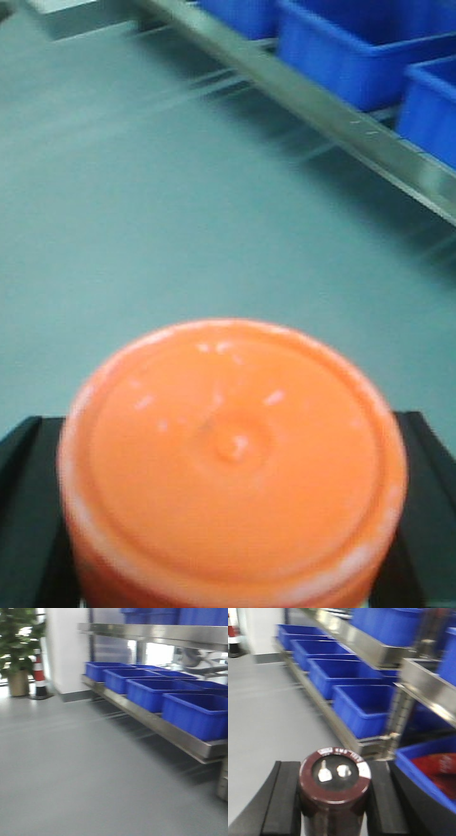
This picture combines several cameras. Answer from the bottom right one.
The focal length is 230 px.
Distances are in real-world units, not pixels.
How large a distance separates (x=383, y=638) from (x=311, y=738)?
922mm

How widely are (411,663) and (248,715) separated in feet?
4.959

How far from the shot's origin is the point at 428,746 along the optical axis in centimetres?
93.8

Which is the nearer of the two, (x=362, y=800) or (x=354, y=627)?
(x=362, y=800)

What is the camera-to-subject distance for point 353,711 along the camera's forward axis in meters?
1.091

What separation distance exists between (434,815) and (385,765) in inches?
1.36

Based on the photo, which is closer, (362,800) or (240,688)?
(362,800)

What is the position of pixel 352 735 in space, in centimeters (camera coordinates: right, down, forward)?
(5.4, 7.1, 122.3)

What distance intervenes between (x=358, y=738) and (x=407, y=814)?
1.077 meters

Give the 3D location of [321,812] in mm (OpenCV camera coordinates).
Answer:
(-7, 29, 80)

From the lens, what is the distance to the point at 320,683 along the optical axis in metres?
1.548

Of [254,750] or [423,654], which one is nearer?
[423,654]

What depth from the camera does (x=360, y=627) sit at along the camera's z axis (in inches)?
52.78

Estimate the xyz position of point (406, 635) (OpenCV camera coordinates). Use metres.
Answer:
(0.287, -0.388, 1.088)

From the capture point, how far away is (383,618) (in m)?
1.003

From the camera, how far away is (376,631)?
3.945 feet

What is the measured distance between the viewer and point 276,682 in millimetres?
2451

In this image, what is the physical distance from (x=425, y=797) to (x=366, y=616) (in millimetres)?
1358

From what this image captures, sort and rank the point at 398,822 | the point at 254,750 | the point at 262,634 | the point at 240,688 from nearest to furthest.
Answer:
the point at 398,822
the point at 254,750
the point at 240,688
the point at 262,634

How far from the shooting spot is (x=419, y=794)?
85 mm

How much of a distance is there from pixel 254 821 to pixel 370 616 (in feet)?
4.383

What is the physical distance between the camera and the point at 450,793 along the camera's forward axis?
3.372 feet

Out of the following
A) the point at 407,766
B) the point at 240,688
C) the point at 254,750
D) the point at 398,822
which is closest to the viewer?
the point at 398,822
